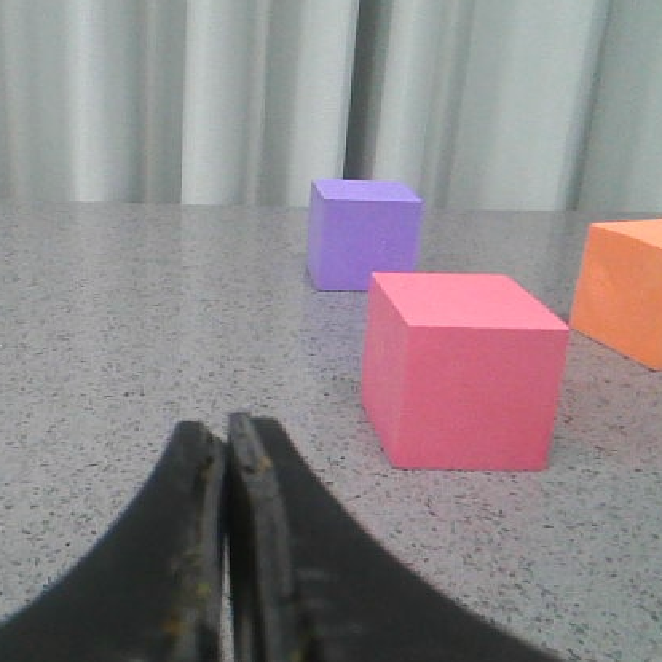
From the image, the width of the pinkish-red cube @ (464, 351) is estimated at 3.2 inches.
The real-world distance between the pinkish-red cube @ (464, 351) and the purple cube @ (366, 220) is approximately 8.1 inches.
Of the orange cube @ (653, 300) and the purple cube @ (366, 220), the more distant from the viewpoint is the purple cube.
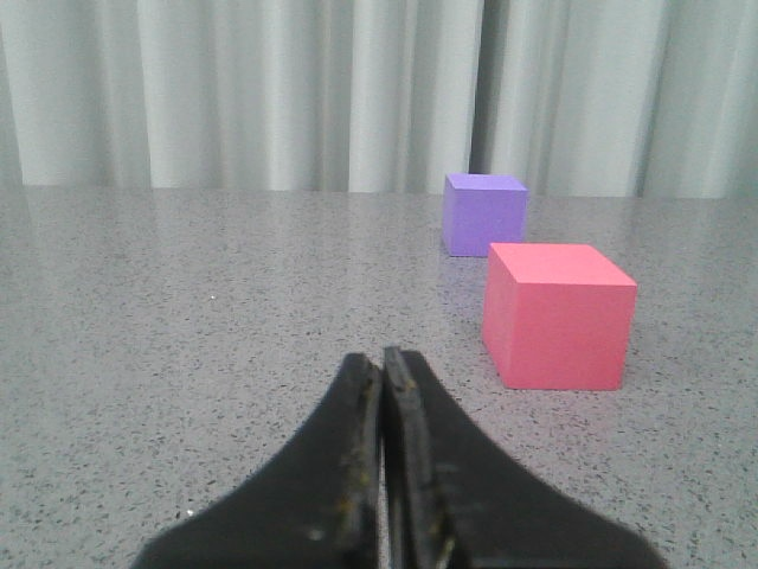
The real-world distance between the purple cube @ (486, 206) and the pinkish-red cube @ (559, 302) is approximately 8.1 inches.
Of the pinkish-red cube @ (559, 302) and the purple cube @ (486, 206), the more distant from the viewpoint is the purple cube.
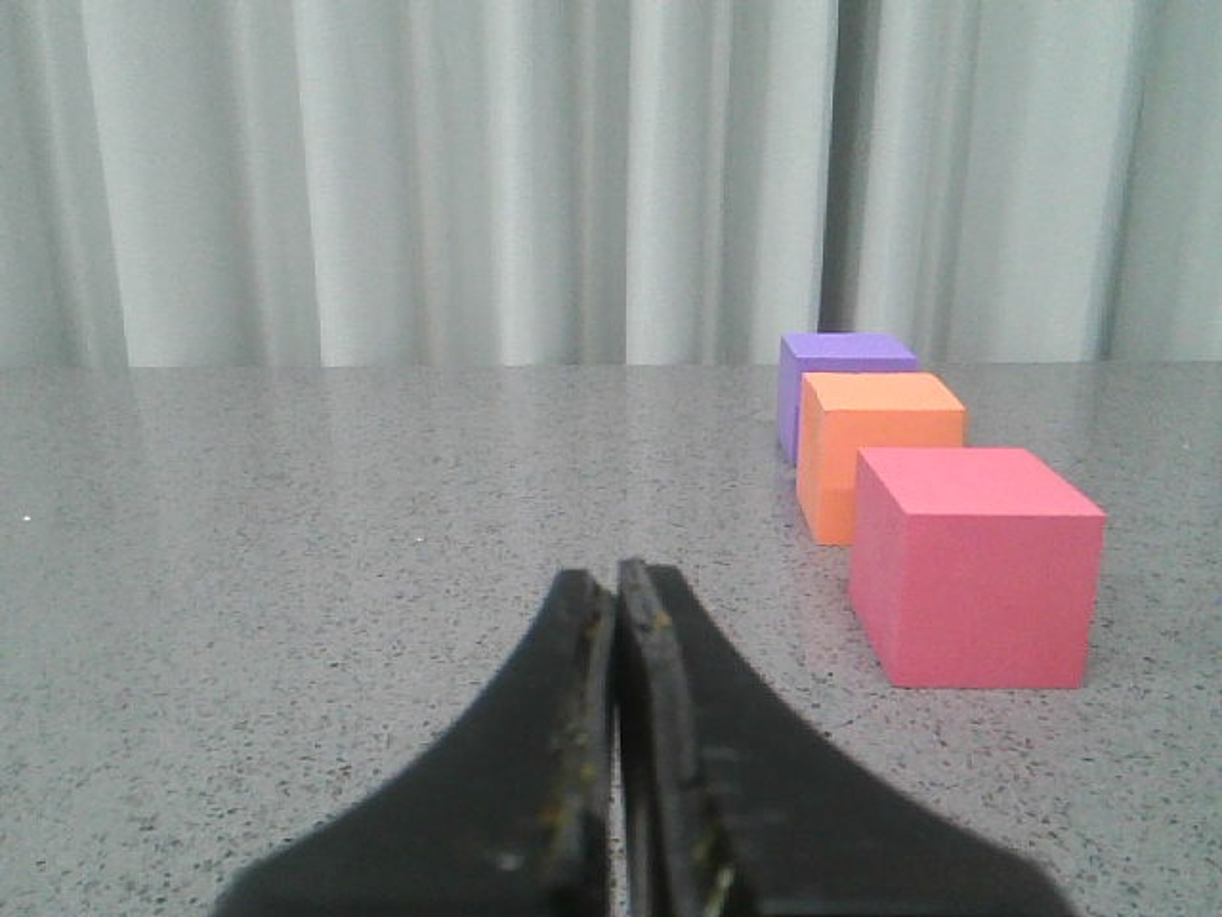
The real-world distance between the pinkish-red cube @ (974, 572) and the orange cube @ (850, 409) is approximately 4.4 inches.
Of the orange cube @ (850, 409) and the purple cube @ (833, 352), the more distant from the viewpoint is the purple cube.
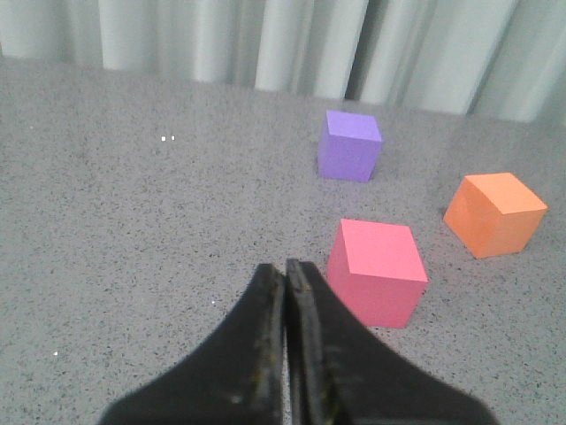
The real-world distance between the purple cube @ (350, 137) and the pinkish-red cube @ (376, 274) is approximately 8.0 inches.
Of the purple cube @ (350, 137) and the orange cube @ (493, 212), the more distant from the viewpoint is the purple cube.
